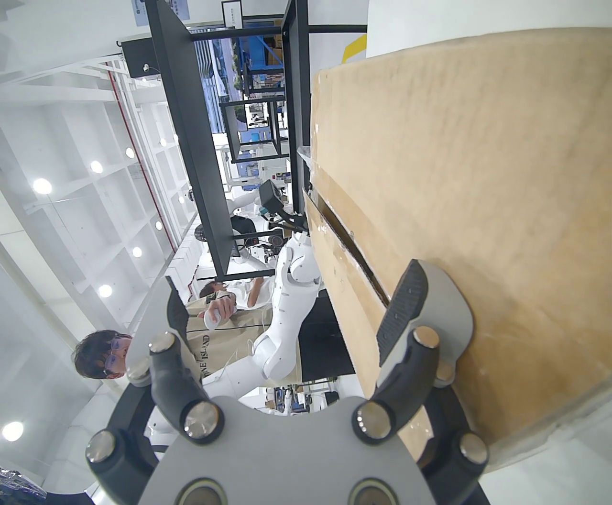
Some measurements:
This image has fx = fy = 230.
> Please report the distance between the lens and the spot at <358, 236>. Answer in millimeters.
From where the picture was taken, the spot at <358, 236> is about 169 millimetres away.
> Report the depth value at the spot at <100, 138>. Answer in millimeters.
The range from the camera to the spot at <100, 138> is 3753 millimetres.
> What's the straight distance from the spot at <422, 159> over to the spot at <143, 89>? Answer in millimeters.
The distance of the spot at <422, 159> from the spot at <143, 89> is about 5731 millimetres.
